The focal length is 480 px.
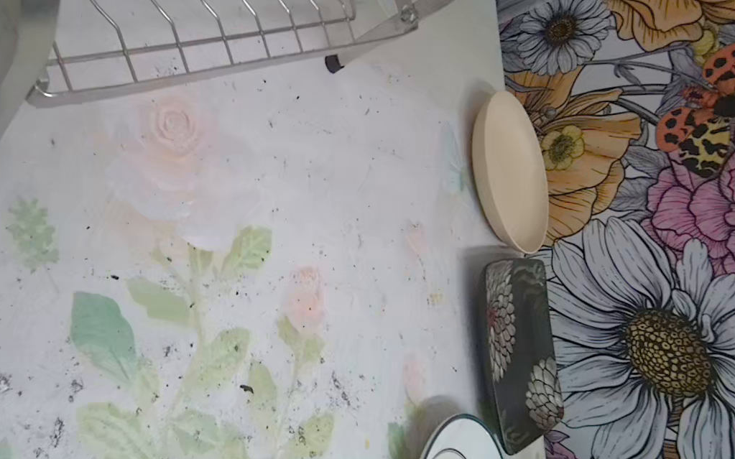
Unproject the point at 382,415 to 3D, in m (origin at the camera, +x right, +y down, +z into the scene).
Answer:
(0.009, 0.148, 0.422)

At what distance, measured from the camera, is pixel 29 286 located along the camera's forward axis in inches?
7.95

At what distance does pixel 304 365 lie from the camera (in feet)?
1.153

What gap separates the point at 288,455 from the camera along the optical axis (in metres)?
0.325

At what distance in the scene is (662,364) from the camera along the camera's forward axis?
72.3 cm

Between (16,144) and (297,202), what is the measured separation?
203 millimetres

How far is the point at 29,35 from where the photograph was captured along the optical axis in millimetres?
115

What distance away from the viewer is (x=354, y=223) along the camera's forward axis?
0.428 meters

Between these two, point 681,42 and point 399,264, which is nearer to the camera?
point 399,264

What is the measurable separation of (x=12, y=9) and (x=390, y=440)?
15.83 inches

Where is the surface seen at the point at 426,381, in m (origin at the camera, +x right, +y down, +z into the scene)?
(0.051, 0.138, 0.490)

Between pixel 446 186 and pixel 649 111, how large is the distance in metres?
0.344

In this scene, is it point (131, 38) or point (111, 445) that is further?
point (131, 38)

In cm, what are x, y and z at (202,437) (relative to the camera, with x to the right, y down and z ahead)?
(-9.9, 11.7, 27.1)

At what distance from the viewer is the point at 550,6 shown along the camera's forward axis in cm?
84.5

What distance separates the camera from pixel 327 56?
410 mm

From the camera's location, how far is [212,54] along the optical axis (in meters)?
0.323

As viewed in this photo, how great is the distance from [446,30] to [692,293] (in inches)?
17.04

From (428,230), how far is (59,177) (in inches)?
14.94

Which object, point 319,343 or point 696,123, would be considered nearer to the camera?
point 319,343

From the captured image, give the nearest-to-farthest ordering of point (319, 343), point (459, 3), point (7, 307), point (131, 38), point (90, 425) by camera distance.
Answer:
1. point (7, 307)
2. point (90, 425)
3. point (131, 38)
4. point (319, 343)
5. point (459, 3)

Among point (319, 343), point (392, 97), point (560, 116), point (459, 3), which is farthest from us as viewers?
point (560, 116)

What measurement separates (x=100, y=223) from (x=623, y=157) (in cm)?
72.1
